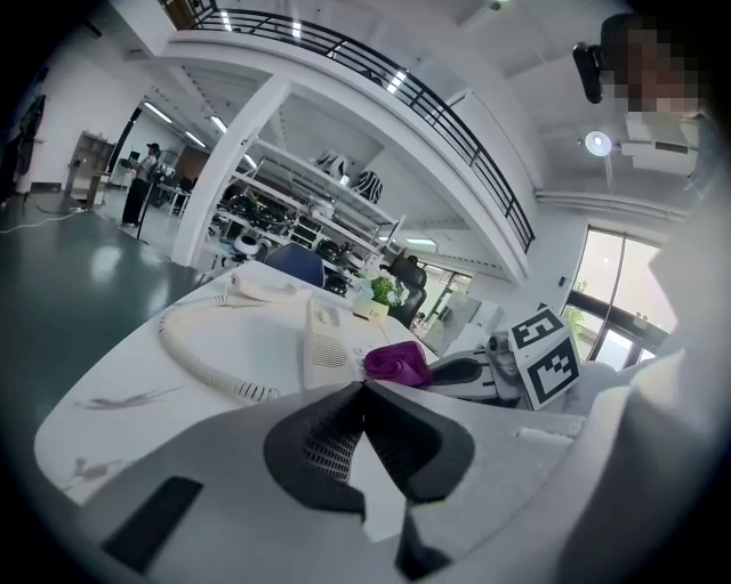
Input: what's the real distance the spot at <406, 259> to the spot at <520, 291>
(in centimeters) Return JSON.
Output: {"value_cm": 347.2}
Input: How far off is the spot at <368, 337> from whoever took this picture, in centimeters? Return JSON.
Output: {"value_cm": 45.6}
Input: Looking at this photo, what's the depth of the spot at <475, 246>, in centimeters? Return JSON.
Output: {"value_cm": 334.0}
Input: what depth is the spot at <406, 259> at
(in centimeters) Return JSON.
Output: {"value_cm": 138.5}
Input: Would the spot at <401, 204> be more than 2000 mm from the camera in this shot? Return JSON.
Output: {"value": true}
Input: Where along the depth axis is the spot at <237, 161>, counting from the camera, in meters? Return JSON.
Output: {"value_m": 1.294}
